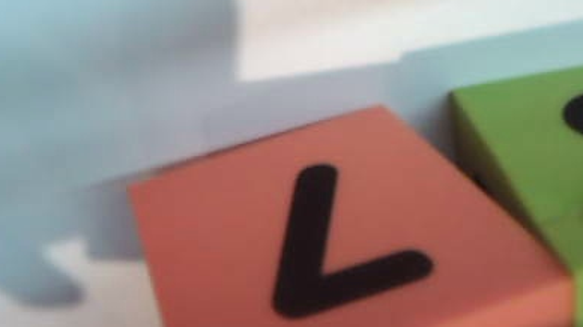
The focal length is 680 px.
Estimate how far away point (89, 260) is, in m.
0.15
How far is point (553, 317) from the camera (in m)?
0.08
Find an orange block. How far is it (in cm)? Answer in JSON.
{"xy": [359, 309], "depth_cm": 8.4}
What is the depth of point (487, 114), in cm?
11.6
